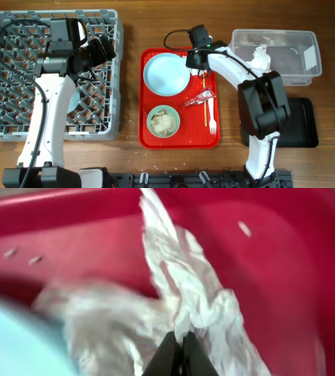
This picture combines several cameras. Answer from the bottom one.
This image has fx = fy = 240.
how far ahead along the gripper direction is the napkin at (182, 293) About 0.005 m
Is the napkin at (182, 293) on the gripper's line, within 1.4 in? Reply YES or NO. YES
